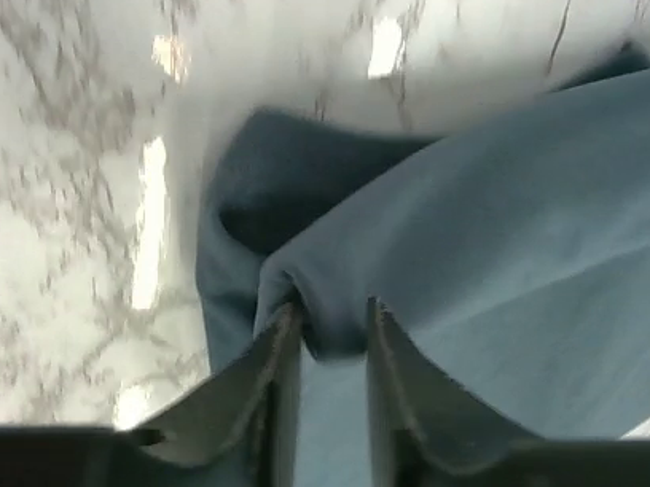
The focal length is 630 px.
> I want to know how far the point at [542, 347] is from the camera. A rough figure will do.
27 cm
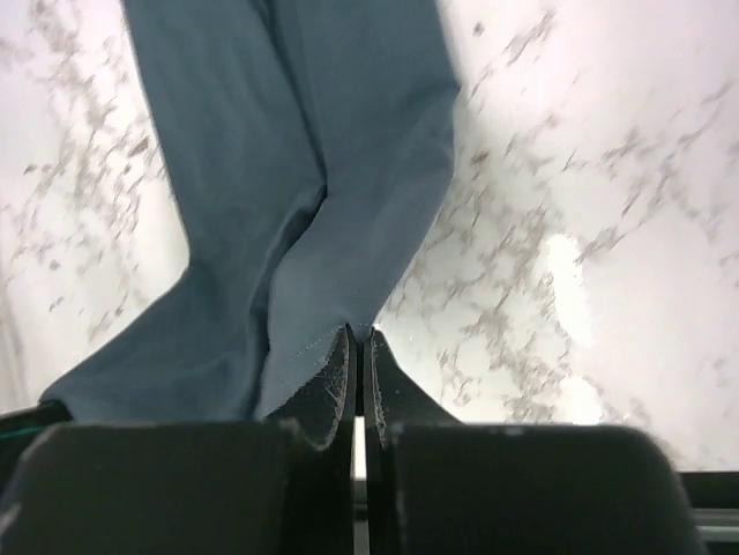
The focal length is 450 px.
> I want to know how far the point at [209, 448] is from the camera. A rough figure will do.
3 cm
